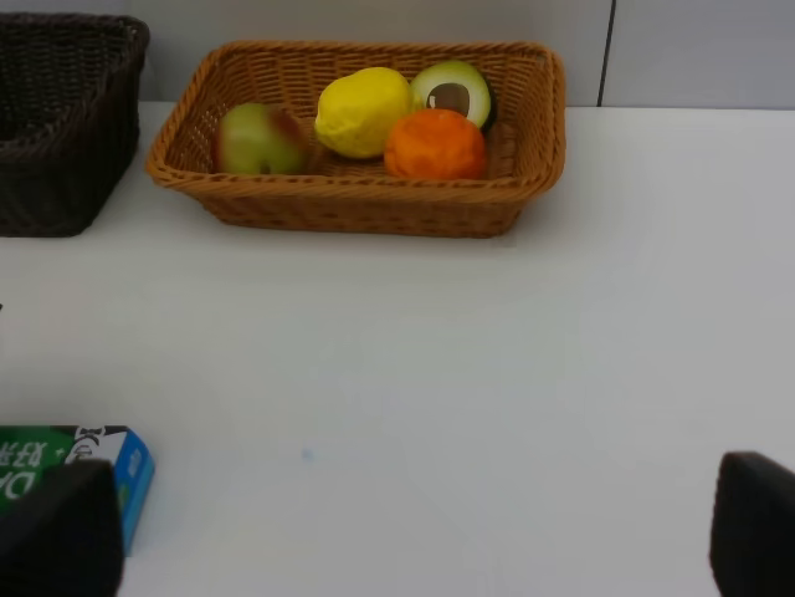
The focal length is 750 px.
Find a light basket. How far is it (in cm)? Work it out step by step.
Pixel: (373, 207)
Edges: (154, 138), (565, 140)
Size in the image = √((565 - 154)² + (140 - 138)²) = 411 px
Real size ≈ 29.4 cm
Depth = focal length × real size / size in the image = 750 × 29.4 / 411 = 53.6 cm
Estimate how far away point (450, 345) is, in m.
0.485
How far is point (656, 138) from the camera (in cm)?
62.5
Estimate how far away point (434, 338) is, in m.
0.490
